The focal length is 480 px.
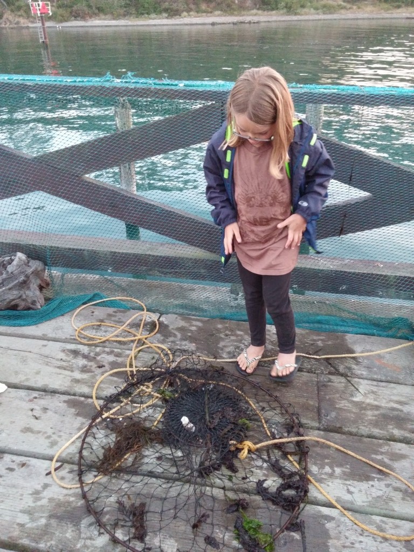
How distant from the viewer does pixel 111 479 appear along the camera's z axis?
221 cm

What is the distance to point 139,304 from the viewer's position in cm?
371

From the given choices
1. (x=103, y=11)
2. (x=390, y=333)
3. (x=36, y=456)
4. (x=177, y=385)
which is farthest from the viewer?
(x=103, y=11)

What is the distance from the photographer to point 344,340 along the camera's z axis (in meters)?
3.24

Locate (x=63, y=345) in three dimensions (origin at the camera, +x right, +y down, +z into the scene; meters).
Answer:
(-0.94, 0.46, 3.17)

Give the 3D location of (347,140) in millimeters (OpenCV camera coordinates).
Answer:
(1338, -1286, 4570)

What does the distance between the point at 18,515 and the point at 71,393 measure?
0.78 metres

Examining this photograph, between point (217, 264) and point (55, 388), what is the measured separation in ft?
5.18

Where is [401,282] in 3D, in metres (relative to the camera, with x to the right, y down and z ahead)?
(1.43, 0.05, 3.52)

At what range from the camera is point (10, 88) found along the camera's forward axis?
138 inches

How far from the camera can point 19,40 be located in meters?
43.0

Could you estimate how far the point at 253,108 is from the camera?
2113 millimetres

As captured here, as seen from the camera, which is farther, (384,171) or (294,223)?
(384,171)

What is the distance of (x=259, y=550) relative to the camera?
6.14 feet

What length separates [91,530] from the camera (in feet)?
6.47

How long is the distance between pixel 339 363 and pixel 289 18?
69.4 m

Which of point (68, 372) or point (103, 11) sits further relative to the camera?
point (103, 11)

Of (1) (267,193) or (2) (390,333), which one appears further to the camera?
(2) (390,333)

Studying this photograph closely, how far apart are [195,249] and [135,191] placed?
851 millimetres

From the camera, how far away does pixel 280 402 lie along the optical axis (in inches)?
101

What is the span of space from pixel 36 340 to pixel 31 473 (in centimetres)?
114

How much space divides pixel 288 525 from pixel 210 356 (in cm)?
128

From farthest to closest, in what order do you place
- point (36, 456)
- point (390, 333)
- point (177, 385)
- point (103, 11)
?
1. point (103, 11)
2. point (390, 333)
3. point (177, 385)
4. point (36, 456)
